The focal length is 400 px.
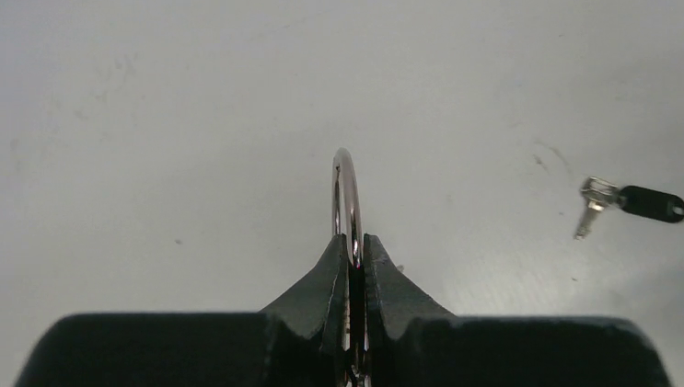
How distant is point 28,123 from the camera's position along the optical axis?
0.42m

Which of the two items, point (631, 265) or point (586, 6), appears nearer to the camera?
point (631, 265)

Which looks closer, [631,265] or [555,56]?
[631,265]

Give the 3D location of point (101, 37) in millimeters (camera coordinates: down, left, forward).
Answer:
(-168, 258, 441)

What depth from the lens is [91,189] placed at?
38.3 cm

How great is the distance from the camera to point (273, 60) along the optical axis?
0.39 metres

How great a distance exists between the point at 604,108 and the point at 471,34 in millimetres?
129

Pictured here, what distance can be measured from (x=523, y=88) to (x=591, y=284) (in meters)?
0.17

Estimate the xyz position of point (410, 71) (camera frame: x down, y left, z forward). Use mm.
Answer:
(-110, -61, 355)

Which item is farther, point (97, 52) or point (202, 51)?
point (97, 52)

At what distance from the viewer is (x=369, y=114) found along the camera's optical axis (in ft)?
1.15

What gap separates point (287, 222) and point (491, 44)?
23.7cm

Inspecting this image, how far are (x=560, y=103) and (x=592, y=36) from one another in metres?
0.07

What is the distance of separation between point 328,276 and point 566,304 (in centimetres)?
24.6

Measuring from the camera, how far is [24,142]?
16.40 inches

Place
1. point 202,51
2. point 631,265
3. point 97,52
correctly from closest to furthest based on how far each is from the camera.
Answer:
point 631,265
point 202,51
point 97,52

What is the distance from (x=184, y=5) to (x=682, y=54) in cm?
47.1

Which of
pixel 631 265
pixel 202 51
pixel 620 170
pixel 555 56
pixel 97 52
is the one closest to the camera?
pixel 631 265

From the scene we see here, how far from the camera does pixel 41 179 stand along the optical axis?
39.8 centimetres

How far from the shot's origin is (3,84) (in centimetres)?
44.7

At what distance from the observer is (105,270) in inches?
13.96

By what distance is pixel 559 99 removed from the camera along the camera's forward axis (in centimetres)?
32.0

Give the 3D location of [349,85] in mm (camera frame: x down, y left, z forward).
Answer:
(-97, -7, 362)
